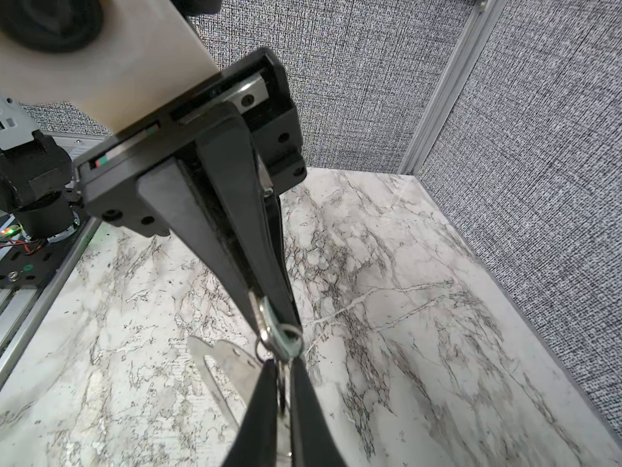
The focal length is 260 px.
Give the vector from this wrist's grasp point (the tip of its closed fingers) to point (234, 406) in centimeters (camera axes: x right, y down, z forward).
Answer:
(-7.5, 13.1, 19.3)

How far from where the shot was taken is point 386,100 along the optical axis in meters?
0.673

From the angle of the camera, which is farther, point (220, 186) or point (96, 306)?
point (96, 306)

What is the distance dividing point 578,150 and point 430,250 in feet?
0.834

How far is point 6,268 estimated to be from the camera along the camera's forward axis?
0.315m

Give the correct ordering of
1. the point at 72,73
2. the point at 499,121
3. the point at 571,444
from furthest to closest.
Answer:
the point at 499,121
the point at 571,444
the point at 72,73

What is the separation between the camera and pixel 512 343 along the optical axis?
1.419ft

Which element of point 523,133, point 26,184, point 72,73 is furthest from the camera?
point 523,133

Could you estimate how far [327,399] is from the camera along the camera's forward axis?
1.037 ft

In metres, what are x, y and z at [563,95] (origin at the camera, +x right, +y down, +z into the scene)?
(0.406, -0.211, 0.460)

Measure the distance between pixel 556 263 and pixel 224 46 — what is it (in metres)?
0.720

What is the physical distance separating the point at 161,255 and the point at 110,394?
0.610 ft

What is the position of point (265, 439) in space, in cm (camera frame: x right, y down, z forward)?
(-1.1, 4.5, 6.2)

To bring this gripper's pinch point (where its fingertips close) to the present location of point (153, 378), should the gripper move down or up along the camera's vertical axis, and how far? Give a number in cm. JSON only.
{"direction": "down", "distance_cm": 10.7}

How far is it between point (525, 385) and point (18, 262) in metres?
0.711

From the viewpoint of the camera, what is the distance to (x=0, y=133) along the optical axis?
253 millimetres

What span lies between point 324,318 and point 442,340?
0.176m

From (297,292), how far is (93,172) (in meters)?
0.335

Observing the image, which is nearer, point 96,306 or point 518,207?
point 96,306

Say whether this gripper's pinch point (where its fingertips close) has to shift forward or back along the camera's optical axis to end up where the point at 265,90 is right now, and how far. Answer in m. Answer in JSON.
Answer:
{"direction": "forward", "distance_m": 0.020}

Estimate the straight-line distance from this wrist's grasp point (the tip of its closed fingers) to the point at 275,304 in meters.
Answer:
0.023

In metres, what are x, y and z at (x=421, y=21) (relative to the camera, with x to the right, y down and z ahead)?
(0.235, -0.427, 0.572)

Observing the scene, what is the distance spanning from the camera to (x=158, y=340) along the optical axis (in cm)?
31.2

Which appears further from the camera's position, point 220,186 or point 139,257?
point 139,257

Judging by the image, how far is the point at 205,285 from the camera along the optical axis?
1.243ft

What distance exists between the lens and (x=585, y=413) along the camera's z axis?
383 mm

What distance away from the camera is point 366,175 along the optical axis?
699mm
